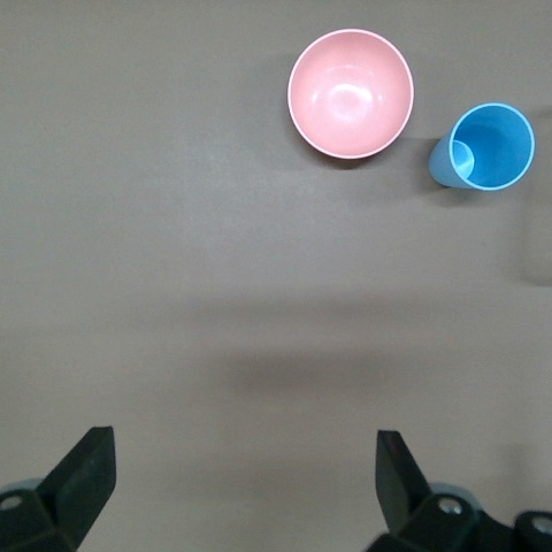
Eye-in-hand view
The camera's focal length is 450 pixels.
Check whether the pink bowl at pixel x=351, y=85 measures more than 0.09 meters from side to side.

Yes.

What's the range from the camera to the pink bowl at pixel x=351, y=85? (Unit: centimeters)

Somewhere near 51.4 centimeters.

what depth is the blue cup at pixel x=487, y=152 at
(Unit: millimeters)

About 503 millimeters from the camera.

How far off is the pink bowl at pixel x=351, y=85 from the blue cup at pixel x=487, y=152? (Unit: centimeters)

I'd say 17.3 centimeters.

